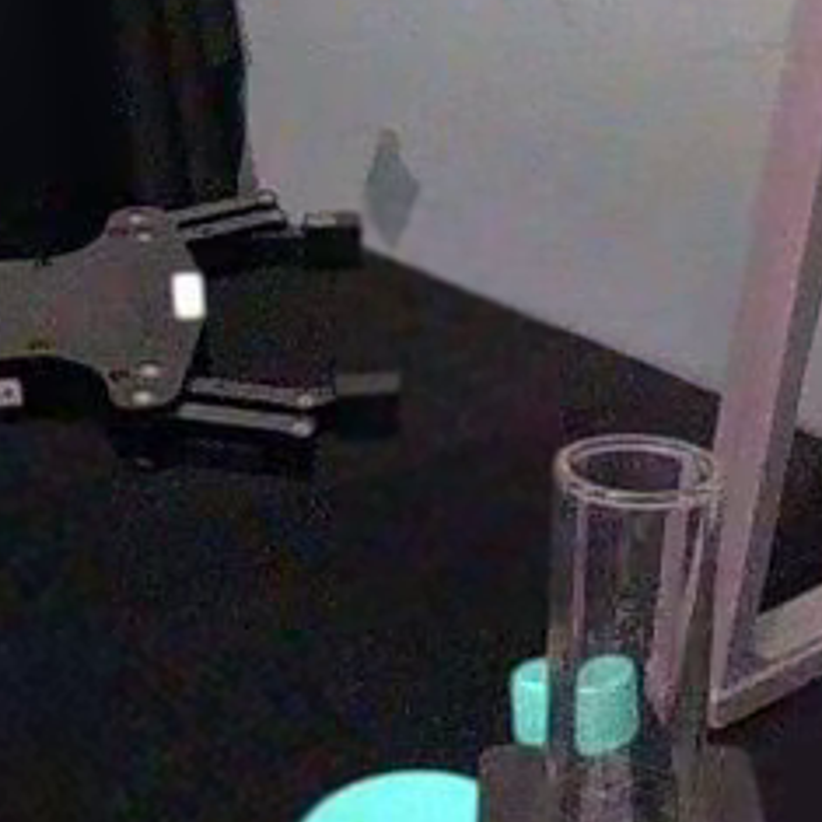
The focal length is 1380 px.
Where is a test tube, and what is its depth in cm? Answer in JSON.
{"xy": [648, 543], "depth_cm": 13.4}
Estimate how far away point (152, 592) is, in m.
0.505
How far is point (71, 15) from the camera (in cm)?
96.9
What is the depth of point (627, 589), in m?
0.135
